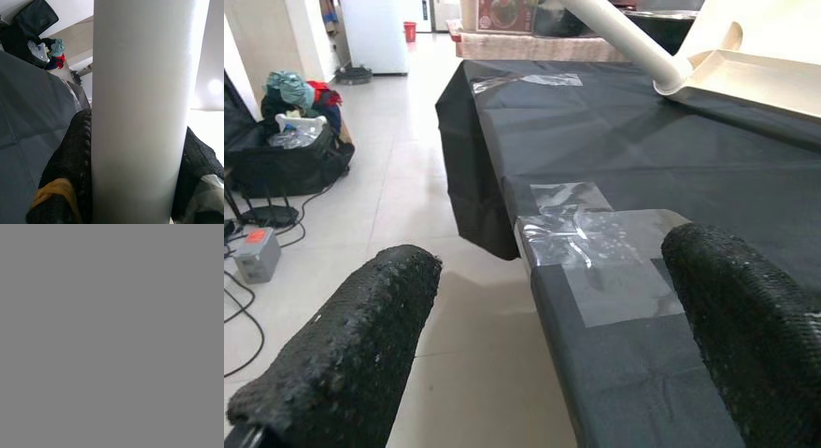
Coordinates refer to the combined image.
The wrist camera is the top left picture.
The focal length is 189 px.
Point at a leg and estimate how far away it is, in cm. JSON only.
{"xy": [140, 93], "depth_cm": 5.2}
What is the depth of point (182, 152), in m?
0.061
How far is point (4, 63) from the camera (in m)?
0.274
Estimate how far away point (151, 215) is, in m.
0.059
